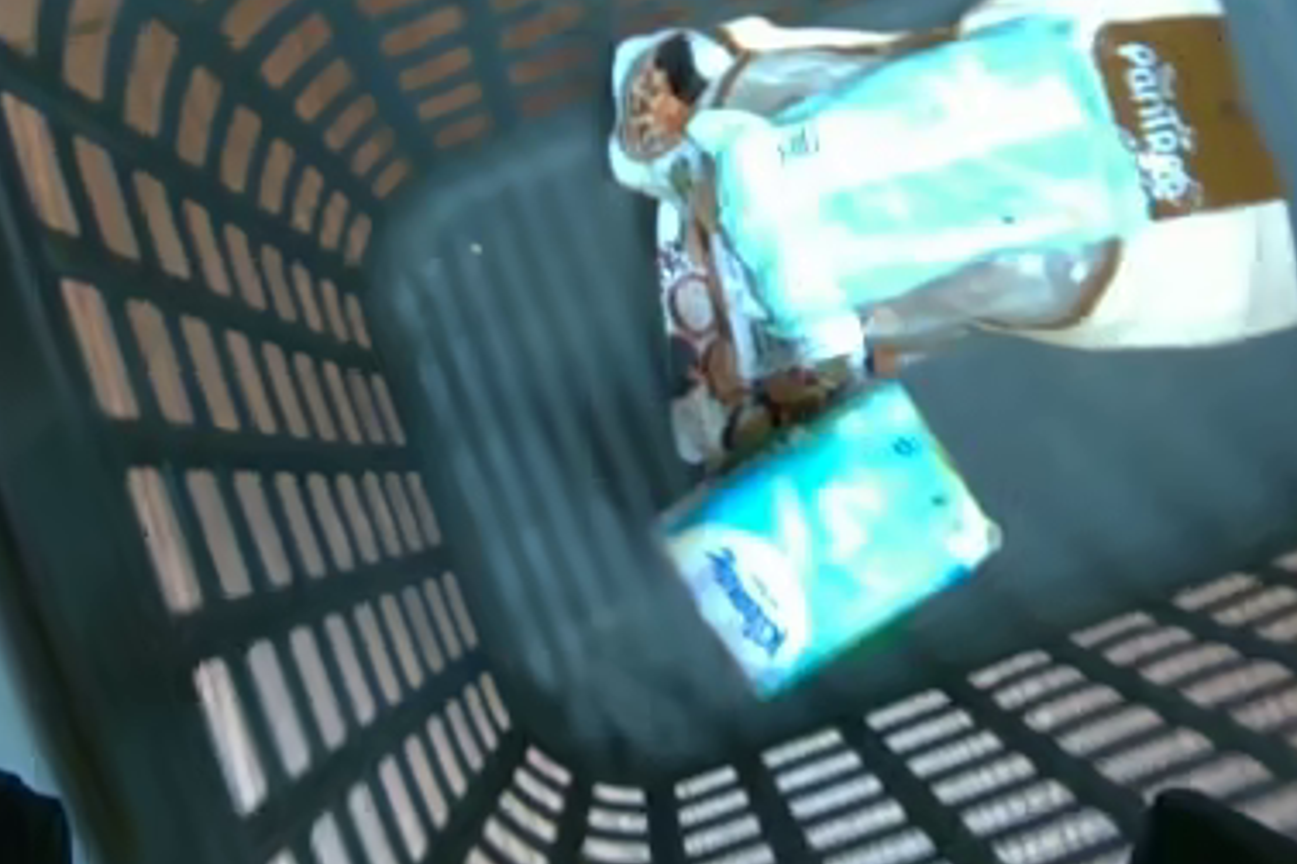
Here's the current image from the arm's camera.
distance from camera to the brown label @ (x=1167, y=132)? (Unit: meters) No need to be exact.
approx. 0.37 m
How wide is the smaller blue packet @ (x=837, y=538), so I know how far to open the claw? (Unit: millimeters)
approx. 53 mm
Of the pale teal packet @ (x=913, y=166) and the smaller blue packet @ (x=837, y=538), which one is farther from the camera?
the pale teal packet
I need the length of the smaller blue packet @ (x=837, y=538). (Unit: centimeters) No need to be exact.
approx. 7 cm
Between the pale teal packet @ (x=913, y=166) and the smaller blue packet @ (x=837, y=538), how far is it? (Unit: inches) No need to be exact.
approx. 5 in
